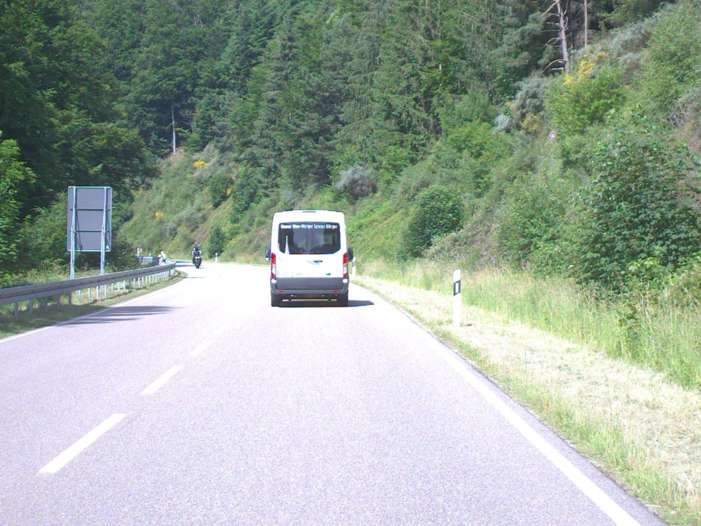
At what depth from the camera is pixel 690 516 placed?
953cm

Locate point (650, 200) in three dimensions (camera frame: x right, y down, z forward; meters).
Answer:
(5.60, -1.17, 30.82)

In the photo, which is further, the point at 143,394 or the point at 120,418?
the point at 143,394

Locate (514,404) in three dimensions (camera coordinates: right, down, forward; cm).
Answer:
(160, 137, 1603)

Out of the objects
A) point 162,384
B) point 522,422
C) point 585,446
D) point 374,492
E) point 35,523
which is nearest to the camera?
point 35,523

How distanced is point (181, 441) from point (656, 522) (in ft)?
15.8

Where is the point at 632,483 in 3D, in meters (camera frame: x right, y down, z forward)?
(1.83, 1.42, 10.72)

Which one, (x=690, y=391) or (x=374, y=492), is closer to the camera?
(x=374, y=492)

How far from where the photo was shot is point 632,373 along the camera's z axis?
19.5 m

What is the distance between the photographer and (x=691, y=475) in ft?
35.4

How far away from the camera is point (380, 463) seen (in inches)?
456

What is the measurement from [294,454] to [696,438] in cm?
317

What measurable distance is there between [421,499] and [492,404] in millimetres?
6034

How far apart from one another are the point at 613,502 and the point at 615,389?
24.6ft

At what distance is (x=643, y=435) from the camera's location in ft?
42.1

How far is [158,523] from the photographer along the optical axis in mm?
9062

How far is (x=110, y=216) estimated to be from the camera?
57.5m

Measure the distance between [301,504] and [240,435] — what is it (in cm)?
349

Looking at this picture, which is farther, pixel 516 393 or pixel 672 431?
pixel 516 393

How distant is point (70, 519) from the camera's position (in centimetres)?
917

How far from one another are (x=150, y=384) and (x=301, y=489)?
813 cm

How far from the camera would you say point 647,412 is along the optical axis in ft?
48.1

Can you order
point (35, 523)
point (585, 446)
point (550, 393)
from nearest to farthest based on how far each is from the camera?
point (35, 523) < point (585, 446) < point (550, 393)
